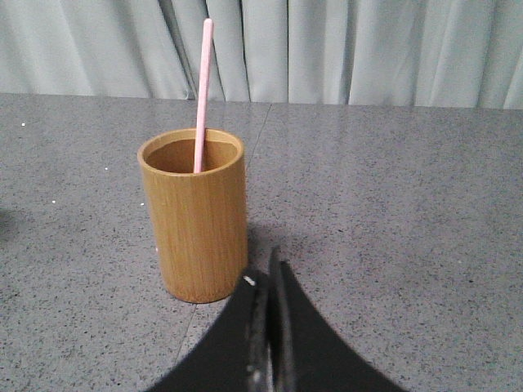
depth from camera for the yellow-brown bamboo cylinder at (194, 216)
About 29.5 cm

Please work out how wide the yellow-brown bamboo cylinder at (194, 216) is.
About 7.5 cm

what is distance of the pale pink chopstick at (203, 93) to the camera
About 32.4 cm

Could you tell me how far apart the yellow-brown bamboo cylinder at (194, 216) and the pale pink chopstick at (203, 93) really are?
About 10.1 cm

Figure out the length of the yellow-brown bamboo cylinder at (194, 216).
About 14.8 cm

